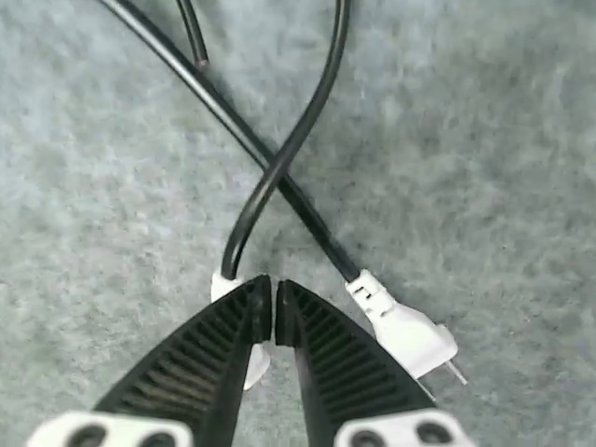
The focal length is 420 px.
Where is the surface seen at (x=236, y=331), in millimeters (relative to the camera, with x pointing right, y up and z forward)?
(-15, -28, 107)

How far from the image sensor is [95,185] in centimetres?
13.4

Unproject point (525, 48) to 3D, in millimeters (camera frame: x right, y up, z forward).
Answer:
(65, 48, 119)

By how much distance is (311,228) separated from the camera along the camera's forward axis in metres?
0.137

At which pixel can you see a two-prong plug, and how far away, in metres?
(402, 331), 0.139 metres

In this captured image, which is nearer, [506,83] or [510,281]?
[506,83]

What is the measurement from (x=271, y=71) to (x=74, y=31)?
0.185 ft

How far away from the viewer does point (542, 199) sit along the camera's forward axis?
0.134 metres

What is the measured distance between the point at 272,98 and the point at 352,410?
86 millimetres

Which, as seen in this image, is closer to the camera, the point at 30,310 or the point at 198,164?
the point at 198,164

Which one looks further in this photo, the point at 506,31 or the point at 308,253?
the point at 308,253

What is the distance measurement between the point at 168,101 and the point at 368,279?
84 millimetres

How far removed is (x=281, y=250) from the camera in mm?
141

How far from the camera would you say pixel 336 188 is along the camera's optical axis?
0.437 feet

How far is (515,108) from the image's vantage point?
12.4cm

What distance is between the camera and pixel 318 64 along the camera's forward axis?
0.396ft

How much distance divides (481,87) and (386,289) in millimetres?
70

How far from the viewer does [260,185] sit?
129mm
